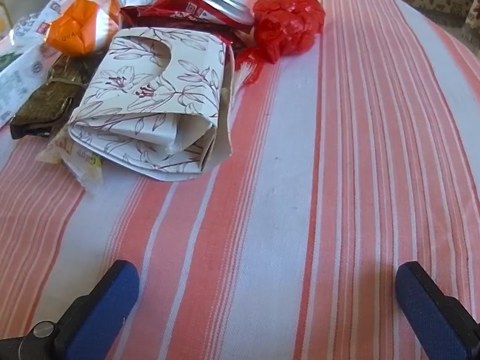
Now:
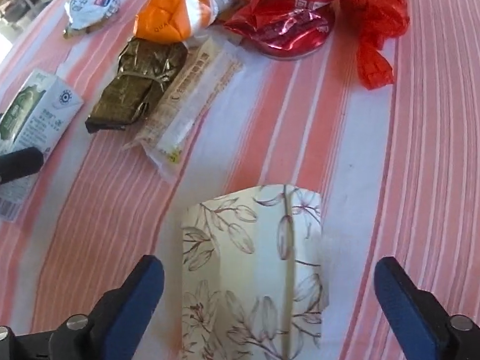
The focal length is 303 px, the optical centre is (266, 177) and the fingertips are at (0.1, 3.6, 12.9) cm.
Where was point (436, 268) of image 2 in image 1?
[393, 251]
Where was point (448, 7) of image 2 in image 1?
[371, 27]
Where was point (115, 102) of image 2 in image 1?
[41, 102]
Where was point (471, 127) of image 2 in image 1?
[405, 116]
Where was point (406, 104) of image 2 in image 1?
[333, 101]
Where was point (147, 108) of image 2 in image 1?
[71, 104]
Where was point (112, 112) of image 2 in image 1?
[36, 111]
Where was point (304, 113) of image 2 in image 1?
[225, 115]
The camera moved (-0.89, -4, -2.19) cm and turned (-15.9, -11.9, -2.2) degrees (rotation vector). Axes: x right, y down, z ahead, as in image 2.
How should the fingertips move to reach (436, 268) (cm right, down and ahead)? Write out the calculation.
Match in image 1: (393, 251)
Lens distortion: too large to triangulate
Depth by eye ≈ 12.2 cm
Right of the camera ≈ 8.0 cm
Down from the camera ≈ 4.3 cm
From the fingertips = (right, down, depth) − fingertips = (8.0, 4.3, 12.2) − (0.1, 3.6, 12.9) = (7.9, 0.7, -0.7) cm
If I closed now, would that point be between the fingertips? no
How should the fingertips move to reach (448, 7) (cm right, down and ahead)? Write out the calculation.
Match in image 1: (371, 27)
Lens distortion: too large to triangulate
Depth by eye ≈ 17.7 cm
Right of the camera ≈ 14.1 cm
Down from the camera ≈ -13.3 cm
From the fingertips = (right, down, depth) − fingertips = (14.1, -13.3, 17.7) − (0.1, 3.6, 12.9) = (14.0, -16.9, 4.8) cm
If I closed now, would that point be between the fingertips? no
